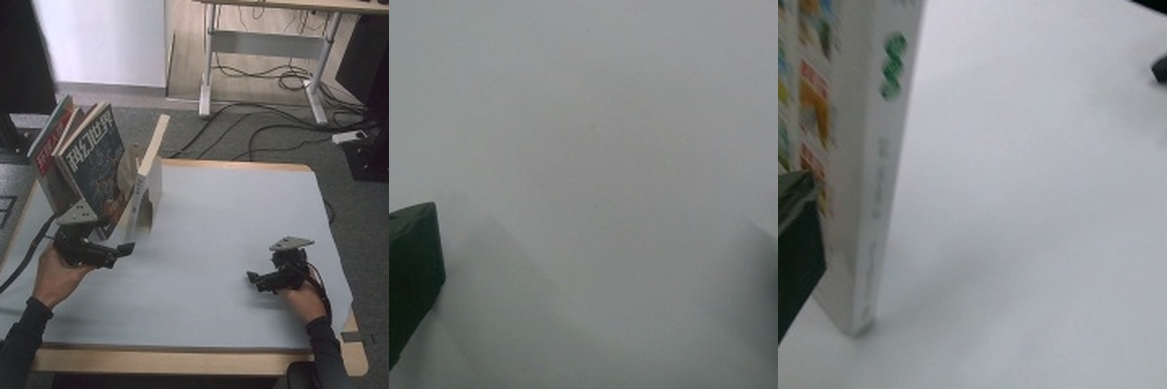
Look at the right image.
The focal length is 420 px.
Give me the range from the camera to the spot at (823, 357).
21.3 centimetres
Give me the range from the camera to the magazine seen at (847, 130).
14.6 centimetres
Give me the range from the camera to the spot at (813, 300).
23.2 centimetres
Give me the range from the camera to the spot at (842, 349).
21.5 centimetres
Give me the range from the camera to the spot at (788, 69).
16.3 centimetres
